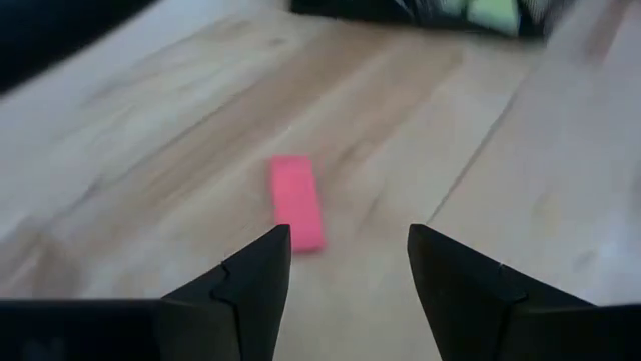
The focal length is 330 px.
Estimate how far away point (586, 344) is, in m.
0.043
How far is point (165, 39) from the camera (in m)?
0.194
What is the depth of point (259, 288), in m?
0.070
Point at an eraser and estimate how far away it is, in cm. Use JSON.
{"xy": [298, 202], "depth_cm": 15.9}
